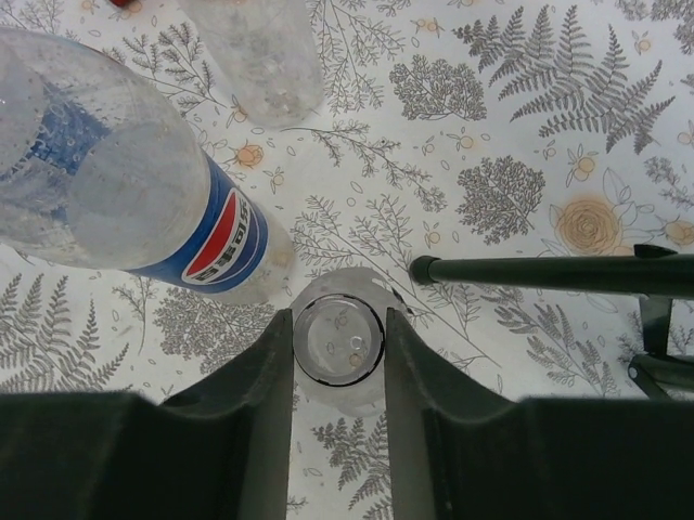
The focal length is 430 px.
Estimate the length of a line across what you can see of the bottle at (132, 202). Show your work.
Real size: about 5.7 cm
Endpoints: (117, 268), (158, 92)
Size in pixels = sqrt((158 - 117)^2 + (268 - 92)^2) = 181 px
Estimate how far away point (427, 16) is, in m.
0.32
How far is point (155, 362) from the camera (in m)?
0.29
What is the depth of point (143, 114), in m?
0.12
